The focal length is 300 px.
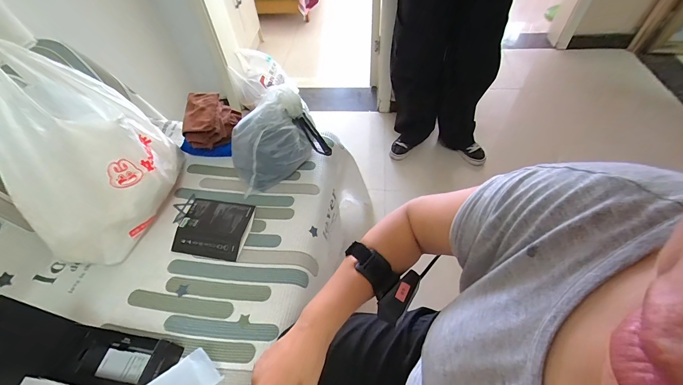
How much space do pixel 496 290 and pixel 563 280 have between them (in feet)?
0.204

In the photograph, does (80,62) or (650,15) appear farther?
(650,15)

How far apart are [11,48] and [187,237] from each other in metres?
0.508

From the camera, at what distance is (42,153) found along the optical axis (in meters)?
0.613

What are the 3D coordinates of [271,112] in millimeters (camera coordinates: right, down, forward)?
(-196, -223, 853)

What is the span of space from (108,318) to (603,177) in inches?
35.30

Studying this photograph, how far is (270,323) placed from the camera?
656 millimetres

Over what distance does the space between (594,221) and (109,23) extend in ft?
6.486

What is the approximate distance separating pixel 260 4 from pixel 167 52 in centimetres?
103.7

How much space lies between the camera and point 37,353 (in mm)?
522

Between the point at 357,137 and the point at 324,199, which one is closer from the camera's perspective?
the point at 324,199

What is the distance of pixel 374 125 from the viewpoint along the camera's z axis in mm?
1861

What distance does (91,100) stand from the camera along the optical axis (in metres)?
0.699

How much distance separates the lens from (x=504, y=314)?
0.823 ft

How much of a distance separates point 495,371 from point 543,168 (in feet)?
0.571

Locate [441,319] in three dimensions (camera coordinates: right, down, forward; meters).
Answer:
(0.108, 0.137, 0.329)

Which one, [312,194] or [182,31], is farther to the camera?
[182,31]

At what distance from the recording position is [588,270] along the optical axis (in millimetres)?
203

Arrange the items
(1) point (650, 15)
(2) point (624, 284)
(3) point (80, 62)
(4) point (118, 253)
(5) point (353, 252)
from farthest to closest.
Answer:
(1) point (650, 15), (3) point (80, 62), (4) point (118, 253), (5) point (353, 252), (2) point (624, 284)

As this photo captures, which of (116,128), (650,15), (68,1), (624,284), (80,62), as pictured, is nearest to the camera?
(624,284)

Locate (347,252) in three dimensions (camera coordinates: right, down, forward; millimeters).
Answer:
(8, 82, 416)

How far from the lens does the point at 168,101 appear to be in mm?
1719

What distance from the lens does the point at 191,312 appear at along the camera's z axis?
0.682 meters
